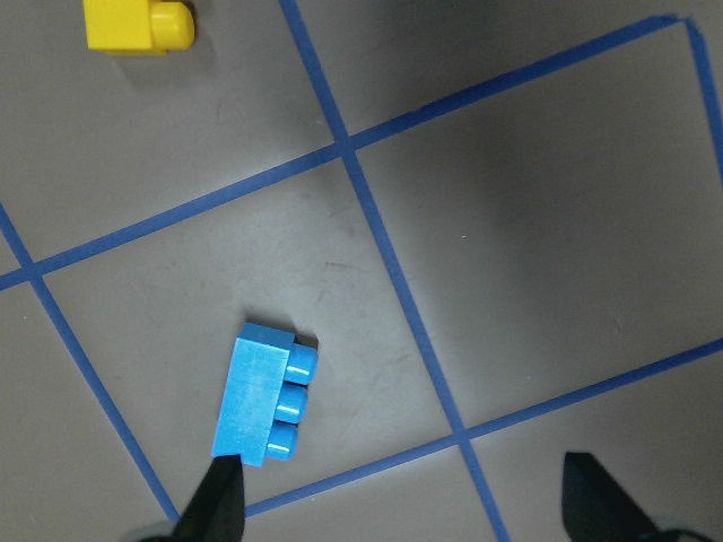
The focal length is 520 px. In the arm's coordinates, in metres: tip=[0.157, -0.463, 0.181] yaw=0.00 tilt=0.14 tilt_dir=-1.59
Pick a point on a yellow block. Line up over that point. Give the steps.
Yellow block: at (121, 27)
Where the gripper would land: (383, 287)
Gap right in the image: about -0.152 m
Gap up in the image: about 0.161 m
Image right, in the arm's axes = (cos(yaw), sin(yaw)) = (cos(0.00), sin(0.00)) = (1.000, 0.000)
Image up, in the arm's axes = (-sin(yaw), cos(yaw)) = (0.000, 1.000)
Move = gap right * image right + gap up * image up = -0.152 * (1.000, 0.000) + 0.161 * (0.000, 1.000) = (-0.152, 0.161) m
Target = tip + move = (0.157, -0.463) + (-0.152, 0.161) = (0.005, -0.302) m
Length of the move = sqrt((-0.152)^2 + 0.161^2) = 0.221 m
Already lined up (within 0.02 m)? 0.221 >= 0.02, so no
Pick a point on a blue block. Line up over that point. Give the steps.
Blue block: at (272, 369)
Where the gripper would land: (383, 287)
Gap right in the image: about -0.076 m
Gap up in the image: about -0.054 m
Image right, in the arm's axes = (cos(yaw), sin(yaw)) = (cos(0.00), sin(0.00)) = (1.000, 0.000)
Image up, in the arm's axes = (-sin(yaw), cos(yaw)) = (0.000, 1.000)
Move = gap right * image right + gap up * image up = -0.076 * (1.000, 0.000) + (-0.054) * (0.000, 1.000) = (-0.076, -0.054) m
Target = tip + move = (0.157, -0.463) + (-0.076, -0.054) = (0.081, -0.517) m
Length of the move = sqrt((-0.076)^2 + (-0.054)^2) = 0.093 m
Already lined up (within 0.02 m)? 0.093 >= 0.02, so no
